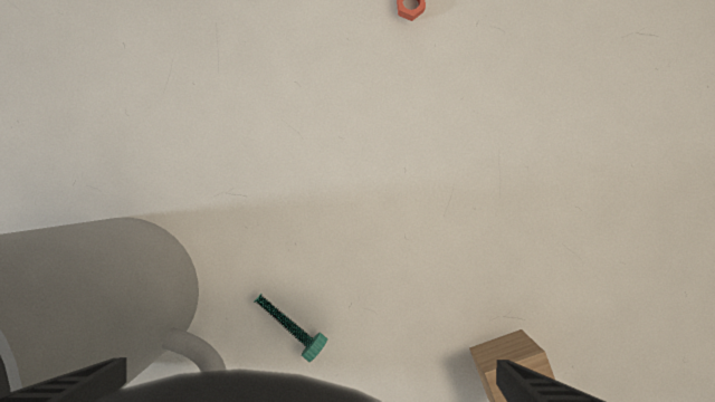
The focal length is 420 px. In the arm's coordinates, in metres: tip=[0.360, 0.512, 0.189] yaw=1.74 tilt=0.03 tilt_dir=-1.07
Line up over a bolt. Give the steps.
Bolt: at (296, 331)
Where the gripper would land: (338, 276)
Error right in the image ≈ -0.020 m
Error up in the image ≈ -0.025 m
Image right, in the arm's axes = (cos(yaw), sin(yaw)) = (cos(1.74), sin(1.74)) = (-0.168, 0.986)
Image up, in the arm's axes = (-sin(yaw), cos(yaw)) = (-0.986, -0.168)
Move = error right × image right + error up × image up = -0.020 × (-0.168, 0.986) + (-0.025) × (-0.986, -0.168) = (0.028, -0.016) m
Target = tip + move = (0.360, 0.512) + (0.028, -0.016) = (0.388, 0.496) m
Length of the move = √(0.028² + (-0.016)²) = 0.032 m
Already lined up (within 0.02 m)? 0.032 ≥ 0.02, so no
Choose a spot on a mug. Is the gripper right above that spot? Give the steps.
Mug: at (95, 300)
Where the gripper would land: (338, 276)
Error right in the image ≈ -0.076 m
Error up in the image ≈ 0.008 m (measured in the arm's xy plane; from this camera angle, the point appears below the landing spot)
Image right, in the arm's axes = (cos(yaw), sin(yaw)) = (cos(1.74), sin(1.74)) = (-0.168, 0.986)
Image up, in the arm's axes = (-sin(yaw), cos(yaw)) = (-0.986, -0.168)
Move = error right × image right + error up × image up = -0.076 × (-0.168, 0.986) + 0.008 × (-0.986, -0.168) = (0.005, -0.076) m
Target = tip + move = (0.360, 0.512) + (0.005, -0.076) = (0.365, 0.436) m
Length of the move = √(0.005² + (-0.076)²) = 0.076 m
Lined up (within 0.02 m)? 0.076 ≥ 0.02, so no
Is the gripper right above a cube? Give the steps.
Cube: at (513, 351)
Where the gripper would land: (338, 276)
Error right in the image ≈ 0.083 m
Error up in the image ≈ -0.029 m
Image right, in the arm's axes = (cos(yaw), sin(yaw)) = (cos(1.74), sin(1.74)) = (-0.168, 0.986)
Image up, in the arm's axes = (-sin(yaw), cos(yaw)) = (-0.986, -0.168)
Move = error right × image right + error up × image up = 0.083 × (-0.168, 0.986) + (-0.029) × (-0.986, -0.168) = (0.015, 0.087) m
Target = tip + move = (0.360, 0.512) + (0.015, 0.087) = (0.375, 0.599) m
Length of the move = √(0.015² + 0.087²) = 0.088 m
Lined up (within 0.02 m)? 0.088 ≥ 0.02, so no
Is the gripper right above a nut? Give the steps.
Nut: at (408, 12)
Where the gripper would land: (338, 276)
Error right in the image ≈ 0.032 m
Error up in the image ≈ 0.129 m
Image right, in the arm's axes = (cos(yaw), sin(yaw)) = (cos(1.74), sin(1.74)) = (-0.168, 0.986)
Image up, in the arm's axes = (-sin(yaw), cos(yaw)) = (-0.986, -0.168)
Move = error right × image right + error up × image up = 0.032 × (-0.168, 0.986) + 0.129 × (-0.986, -0.168) = (-0.133, 0.010) m
Target = tip + move = (0.360, 0.512) + (-0.133, 0.010) = (0.227, 0.522) m
Length of the move = √((-0.133)² + 0.010²) = 0.133 m
Lined up (within 0.02 m)? 0.133 ≥ 0.02, so no
